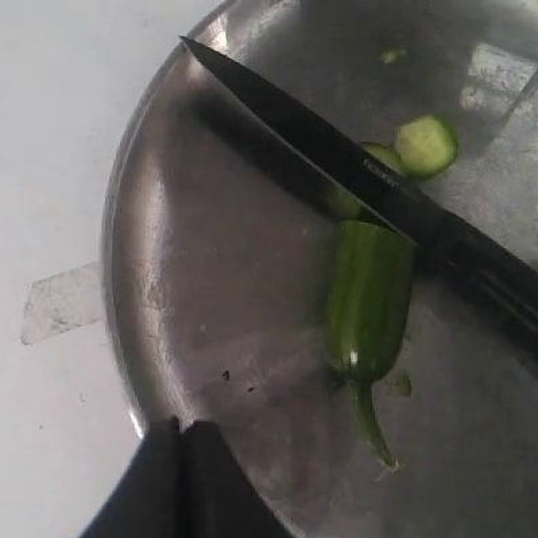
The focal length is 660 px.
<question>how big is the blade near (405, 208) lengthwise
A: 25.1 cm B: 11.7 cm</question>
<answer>B</answer>
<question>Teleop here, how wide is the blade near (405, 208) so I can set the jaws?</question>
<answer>1.5 cm</answer>
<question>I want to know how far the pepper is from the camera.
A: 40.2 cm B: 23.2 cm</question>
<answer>B</answer>
